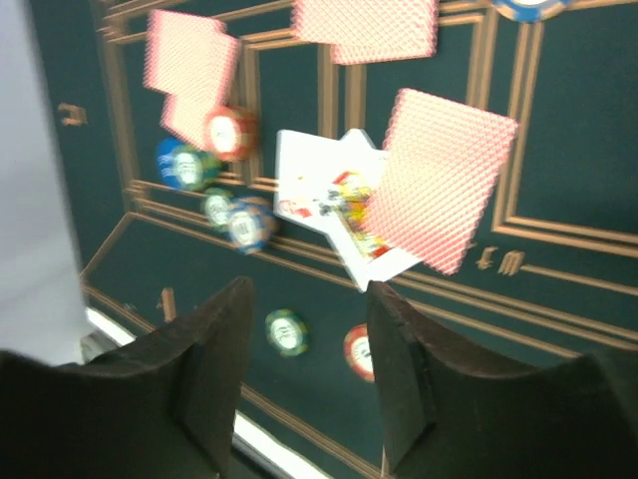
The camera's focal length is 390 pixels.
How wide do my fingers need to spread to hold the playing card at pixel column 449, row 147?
Best guess: 5.9 cm.
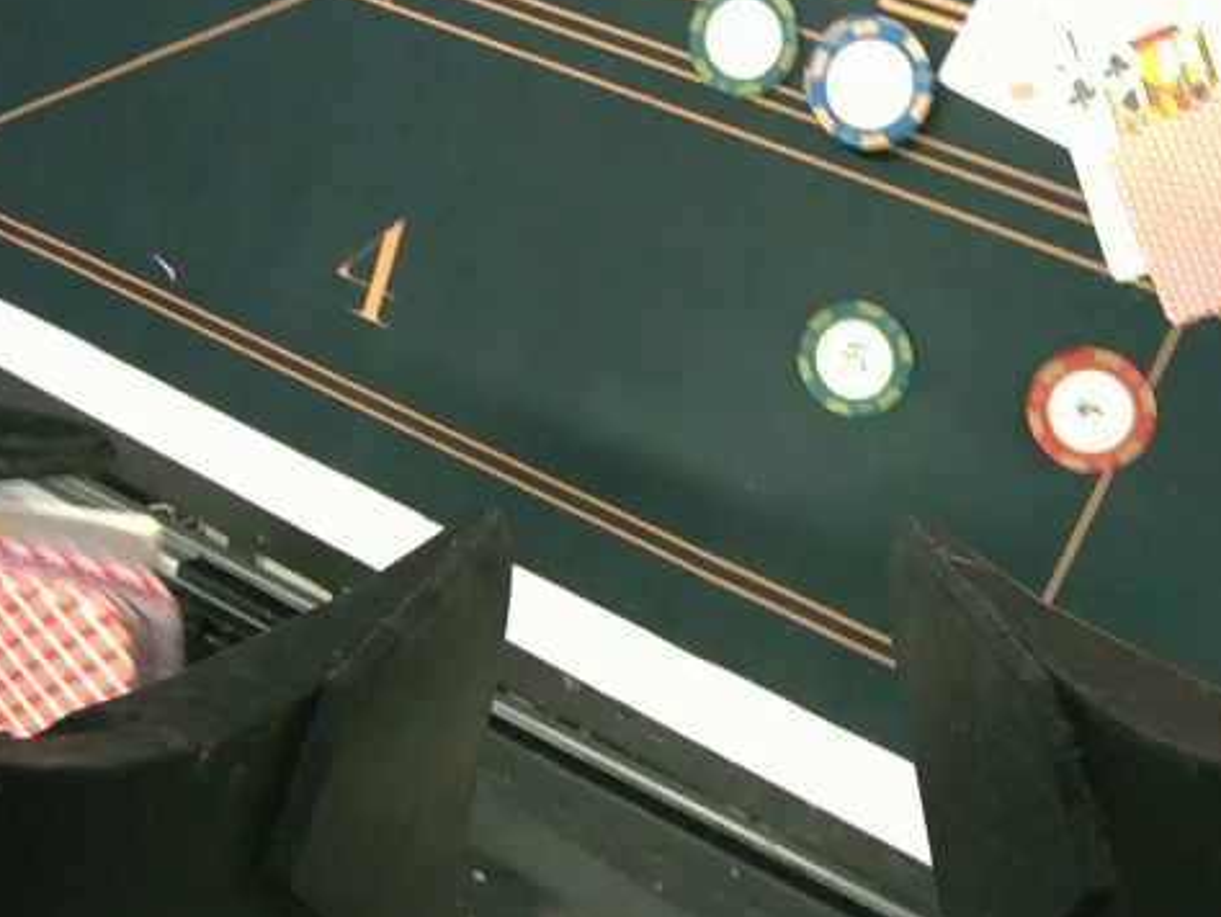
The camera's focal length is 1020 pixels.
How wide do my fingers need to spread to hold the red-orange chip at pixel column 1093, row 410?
Best guess: 4.0 cm.
